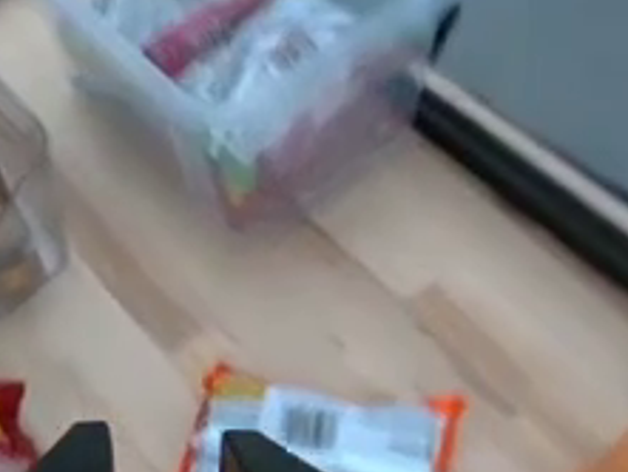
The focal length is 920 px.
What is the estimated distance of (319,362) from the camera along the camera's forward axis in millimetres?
550

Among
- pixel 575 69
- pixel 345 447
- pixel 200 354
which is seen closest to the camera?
pixel 345 447

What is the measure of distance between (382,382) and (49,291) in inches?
8.45

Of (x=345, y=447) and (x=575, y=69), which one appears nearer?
(x=345, y=447)

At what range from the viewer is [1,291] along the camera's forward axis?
55.5cm

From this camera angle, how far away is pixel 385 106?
0.590 m

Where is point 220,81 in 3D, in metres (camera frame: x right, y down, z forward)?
(-0.057, -0.091, 0.558)

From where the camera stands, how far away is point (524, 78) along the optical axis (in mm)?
1896

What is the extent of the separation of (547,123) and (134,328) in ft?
4.541

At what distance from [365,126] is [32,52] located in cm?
28.7

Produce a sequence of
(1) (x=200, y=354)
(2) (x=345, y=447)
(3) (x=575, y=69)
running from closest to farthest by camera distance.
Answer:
(2) (x=345, y=447) < (1) (x=200, y=354) < (3) (x=575, y=69)

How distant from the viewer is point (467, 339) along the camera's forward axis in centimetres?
56.0

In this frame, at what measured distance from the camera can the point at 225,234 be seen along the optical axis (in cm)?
60.5

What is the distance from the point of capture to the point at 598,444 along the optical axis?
1.717 ft

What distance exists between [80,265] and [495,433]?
269mm

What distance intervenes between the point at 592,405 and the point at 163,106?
0.279m

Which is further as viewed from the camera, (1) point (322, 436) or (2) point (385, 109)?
(2) point (385, 109)

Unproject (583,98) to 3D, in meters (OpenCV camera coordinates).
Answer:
(0.467, -0.244, 1.862)

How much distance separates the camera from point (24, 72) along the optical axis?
27.52 inches

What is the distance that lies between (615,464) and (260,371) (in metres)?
0.188

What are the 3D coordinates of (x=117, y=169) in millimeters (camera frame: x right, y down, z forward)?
(-137, -47, 638)

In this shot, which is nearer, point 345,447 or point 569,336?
point 345,447

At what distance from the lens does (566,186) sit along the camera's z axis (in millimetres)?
606
